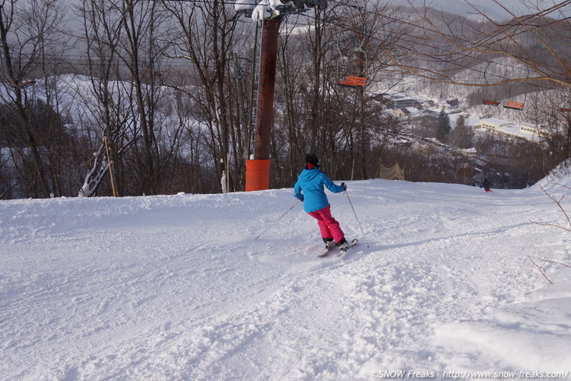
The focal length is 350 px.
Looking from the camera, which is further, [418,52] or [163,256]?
[163,256]

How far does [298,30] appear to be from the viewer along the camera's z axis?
20.6 m

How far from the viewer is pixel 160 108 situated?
92.9 feet

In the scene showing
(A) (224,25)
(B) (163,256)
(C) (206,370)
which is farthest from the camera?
(A) (224,25)

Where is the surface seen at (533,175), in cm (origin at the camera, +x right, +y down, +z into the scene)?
(4072, -244, 5778)

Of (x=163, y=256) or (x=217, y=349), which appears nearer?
(x=217, y=349)

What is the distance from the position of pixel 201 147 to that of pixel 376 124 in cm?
1823

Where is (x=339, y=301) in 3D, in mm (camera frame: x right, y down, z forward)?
(545, 1131, 3576)

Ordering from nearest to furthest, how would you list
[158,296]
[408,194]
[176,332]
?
[176,332]
[158,296]
[408,194]

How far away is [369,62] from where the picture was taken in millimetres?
3322

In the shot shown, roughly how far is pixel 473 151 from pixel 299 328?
8458cm

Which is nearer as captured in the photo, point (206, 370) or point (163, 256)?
point (206, 370)

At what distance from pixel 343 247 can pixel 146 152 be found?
585 inches

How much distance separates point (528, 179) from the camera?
57531mm

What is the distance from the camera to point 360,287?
12.5ft

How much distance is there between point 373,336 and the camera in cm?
281

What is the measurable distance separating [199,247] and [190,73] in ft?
63.8

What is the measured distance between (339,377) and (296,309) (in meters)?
1.13

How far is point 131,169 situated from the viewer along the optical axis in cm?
2356

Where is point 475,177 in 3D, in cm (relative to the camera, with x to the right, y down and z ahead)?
(3535, -247, 6519)

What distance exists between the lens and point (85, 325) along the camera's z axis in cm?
325

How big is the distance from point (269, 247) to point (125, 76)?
1763 cm

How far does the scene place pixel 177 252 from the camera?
197 inches
